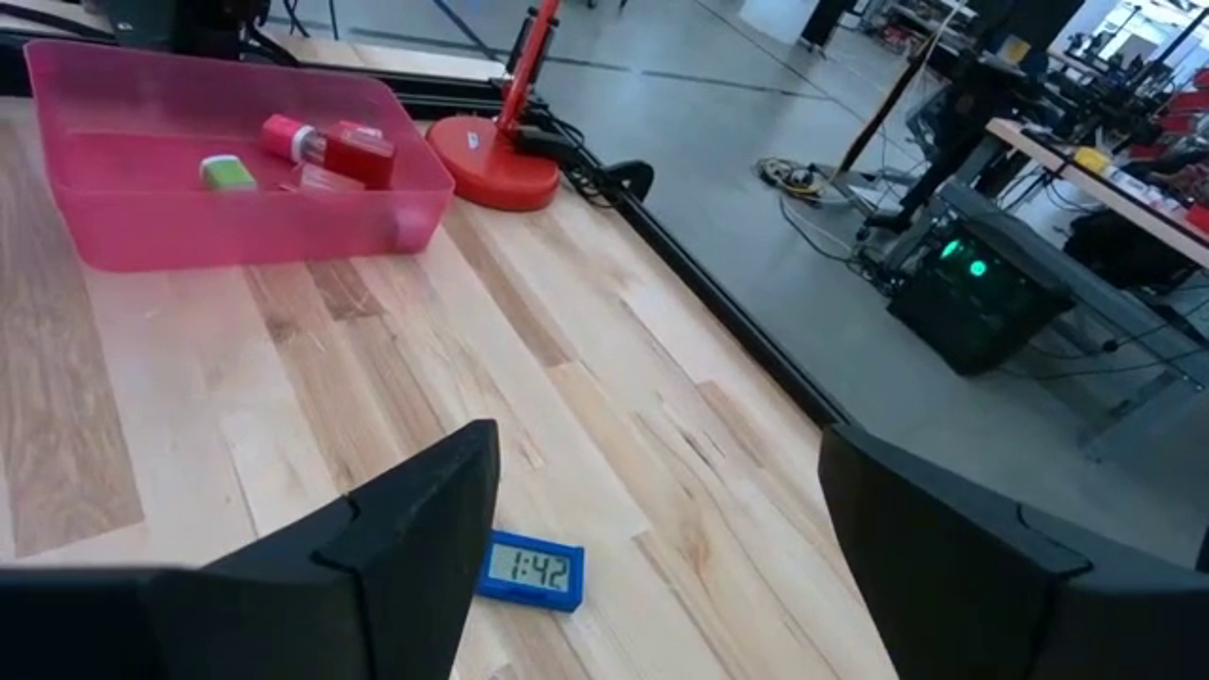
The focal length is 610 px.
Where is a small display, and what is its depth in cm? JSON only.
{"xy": [531, 569], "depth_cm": 34.3}
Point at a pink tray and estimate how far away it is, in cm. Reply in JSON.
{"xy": [133, 206], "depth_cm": 37.0}
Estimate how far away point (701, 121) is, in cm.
385.4
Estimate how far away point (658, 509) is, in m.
0.425
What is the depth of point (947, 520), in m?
0.072
